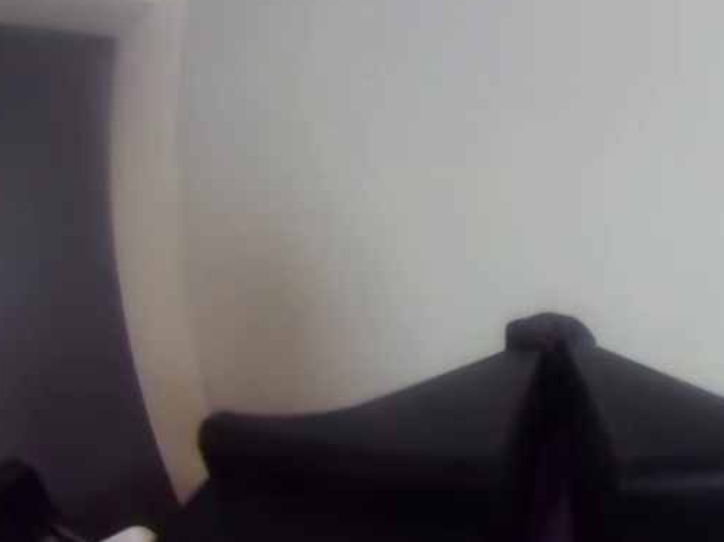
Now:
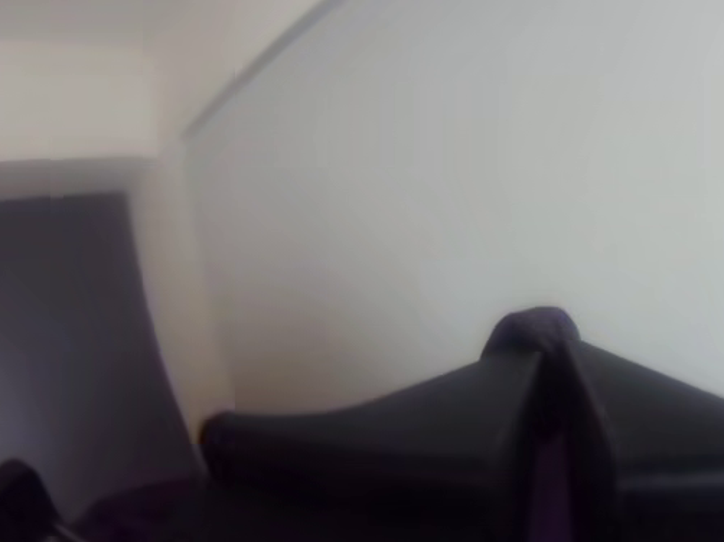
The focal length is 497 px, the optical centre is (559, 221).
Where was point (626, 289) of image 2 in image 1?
out of view
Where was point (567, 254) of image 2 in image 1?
[672, 182]
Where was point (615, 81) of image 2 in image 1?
out of view
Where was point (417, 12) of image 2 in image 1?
out of view
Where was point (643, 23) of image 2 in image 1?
out of view
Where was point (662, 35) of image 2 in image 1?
out of view
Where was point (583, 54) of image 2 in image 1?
out of view
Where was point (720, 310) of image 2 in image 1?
out of view
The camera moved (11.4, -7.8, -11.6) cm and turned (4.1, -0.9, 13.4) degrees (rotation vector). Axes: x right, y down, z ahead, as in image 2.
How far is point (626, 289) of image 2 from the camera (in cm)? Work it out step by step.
In image 1: out of view, so can't triangulate
Depth by eye ≈ 63.2 cm
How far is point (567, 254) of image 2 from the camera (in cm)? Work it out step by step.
In image 1: (672, 182)
Lens distortion: small
Corrected for the turn = (672, 182) rotated by (-4.1, 0.9, -13.4) degrees = (672, 191)
Shift in x = 672 − 567 = 105 px
Pixels from centre = 672 − 559 = 113 px
Depth = (focal length × move right − pixels from centre × move ahead) / shift = (497 × 11.4 − 113 × (-11.6)) / 105 = (5665.8 − (-1310.8)) / 105 = 6976.6 / 105 = 66.4 cm
